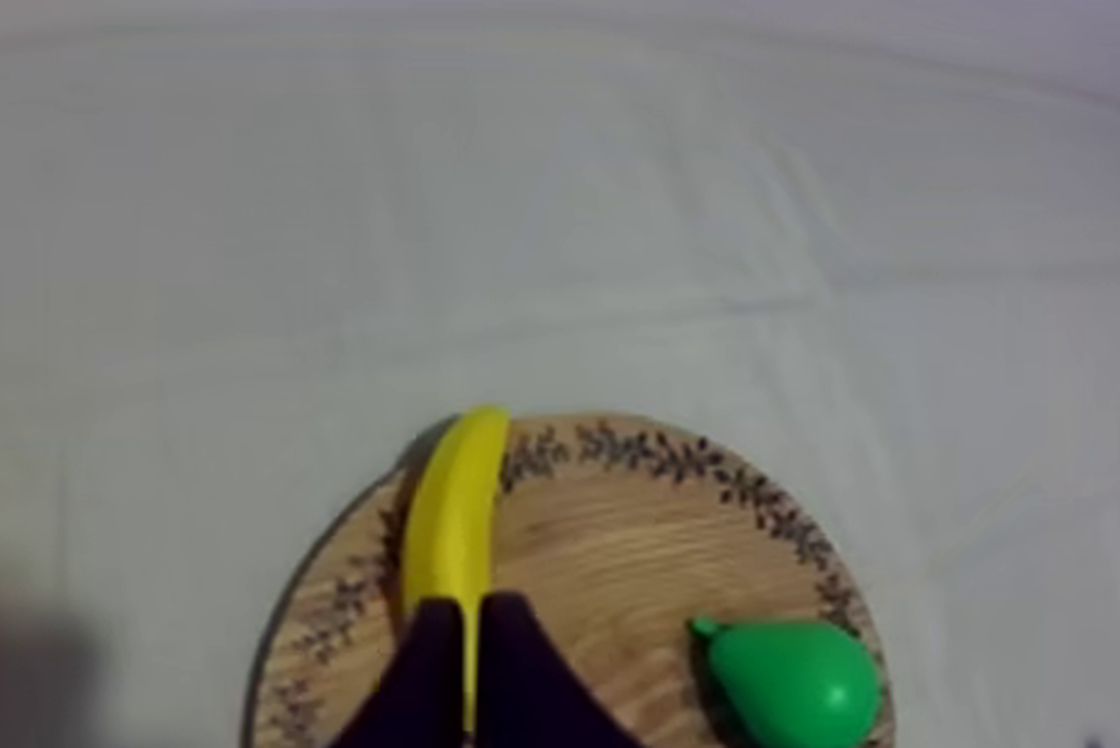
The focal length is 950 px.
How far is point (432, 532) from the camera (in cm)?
38.3
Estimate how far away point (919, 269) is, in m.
0.588
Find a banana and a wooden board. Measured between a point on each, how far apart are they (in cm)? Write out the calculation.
Banana: at (444, 542), depth ≈ 37.9 cm
Wooden board: at (653, 534), depth ≈ 45.4 cm
Difference in the image plane ≈ 10.1 cm
Depth difference = 45.4 − 37.9 = 7.5 cm
Straight-line distance = √(difference in the image plane² + depth difference²) = √(10.1² + 7.5²) = 12.6 cm
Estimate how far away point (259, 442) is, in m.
0.420
